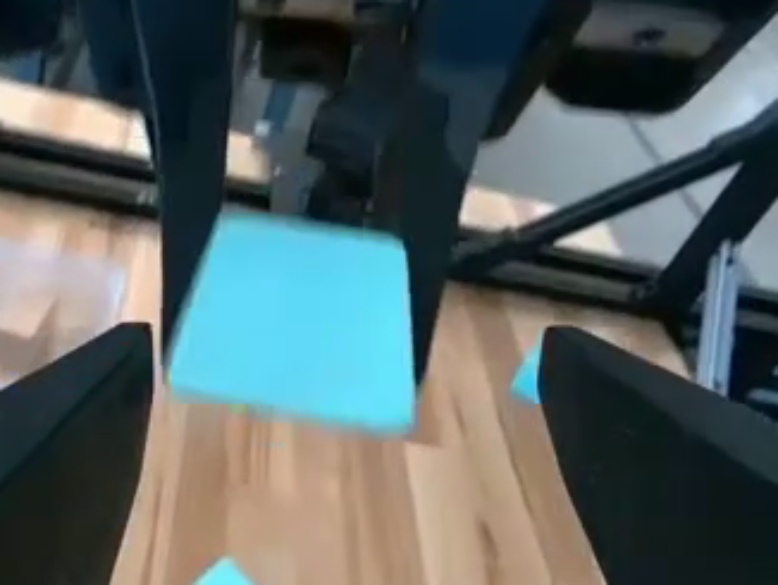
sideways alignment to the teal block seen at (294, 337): 1 cm left
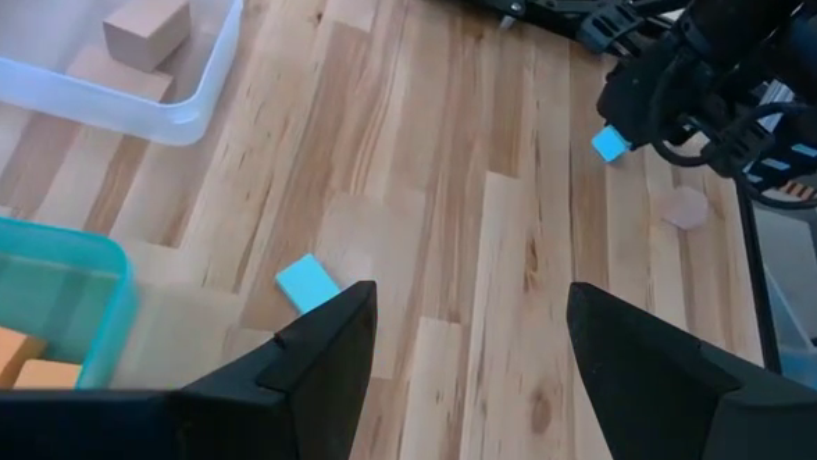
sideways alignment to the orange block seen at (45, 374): 22 cm left
